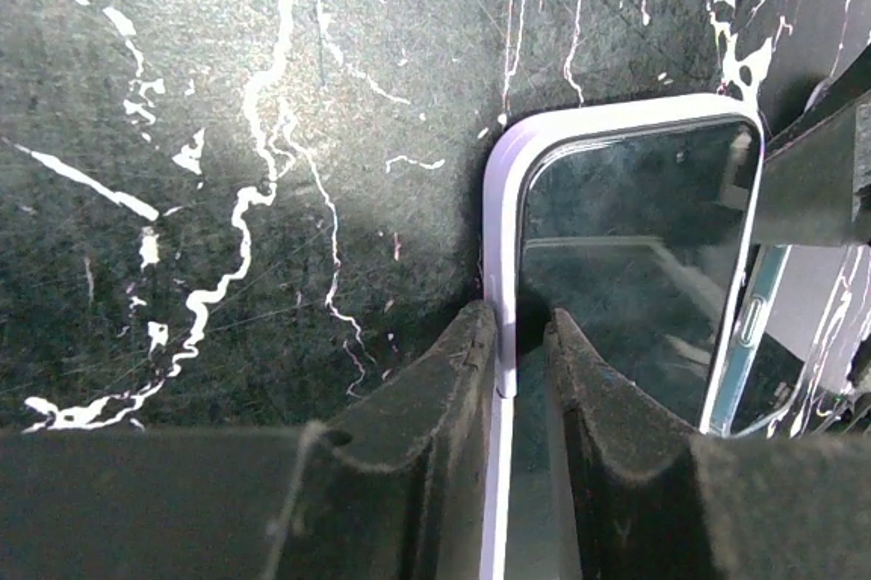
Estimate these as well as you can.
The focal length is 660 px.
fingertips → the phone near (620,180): 4.0 cm
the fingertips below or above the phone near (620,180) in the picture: below
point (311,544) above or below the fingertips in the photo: below
